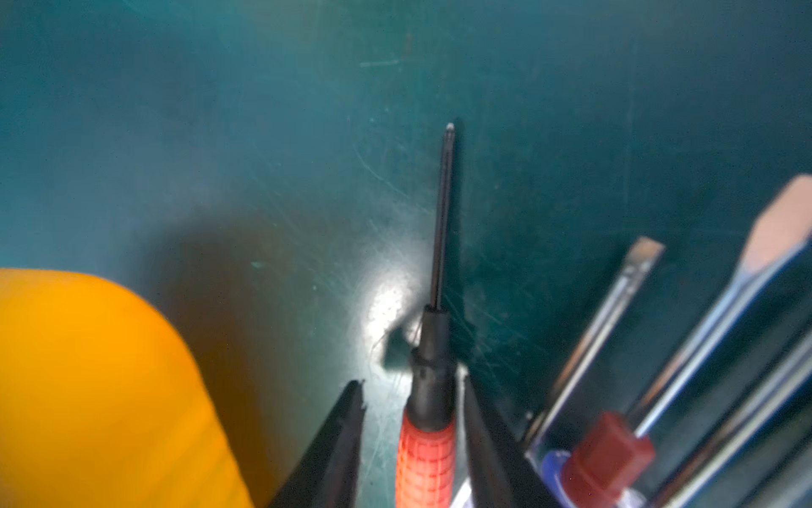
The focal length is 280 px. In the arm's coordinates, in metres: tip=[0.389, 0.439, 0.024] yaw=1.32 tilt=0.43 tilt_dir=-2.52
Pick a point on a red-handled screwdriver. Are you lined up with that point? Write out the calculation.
Red-handled screwdriver: pixel (425, 448)
Spot straight below the gripper: (406, 408)
Error right in the picture ≈ 0.009 m
Error up in the picture ≈ -0.006 m
Picture right, in the arm's axes = (cos(yaw), sin(yaw)) = (cos(1.32), sin(1.32)) = (0.248, 0.969)
Picture up, in the arm's axes = (-sin(yaw), cos(yaw)) = (-0.969, 0.248)
Move = error right * picture right + error up * picture up = 0.009 * (0.248, 0.969) + (-0.006) * (-0.969, 0.248) = (0.008, 0.007) m
Goal = tip + move = (0.389, 0.439) + (0.008, 0.007) = (0.397, 0.446) m
Length of the move = sqrt(0.008^2 + 0.007^2) = 0.011 m
Lined up (within 0.02 m)? 0.011 < 0.02, so yes
